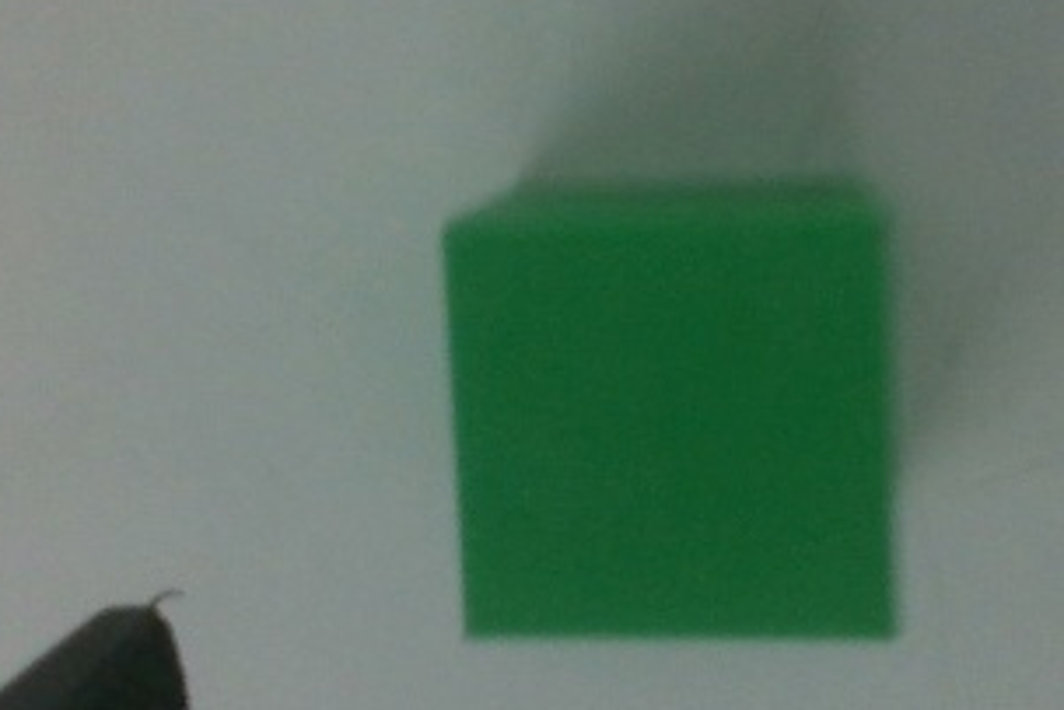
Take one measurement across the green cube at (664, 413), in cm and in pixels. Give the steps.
Real span: about 5.1 cm
Edge pixels: (456, 417), (886, 409)
Apparent span = sqrt((886 - 456)^2 + (417 - 409)^2) = 430 px
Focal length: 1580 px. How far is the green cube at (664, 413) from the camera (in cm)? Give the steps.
Distance = focal length * real span / apparent span = 1580 * 5.1 / 430 = 18.7 cm
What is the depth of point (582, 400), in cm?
18.0
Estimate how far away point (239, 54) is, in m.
0.224
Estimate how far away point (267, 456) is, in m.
0.233
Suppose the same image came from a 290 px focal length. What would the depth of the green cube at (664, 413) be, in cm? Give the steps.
Distance = focal length * real span / apparent span = 290 * 5.1 / 430 = 3.4 cm
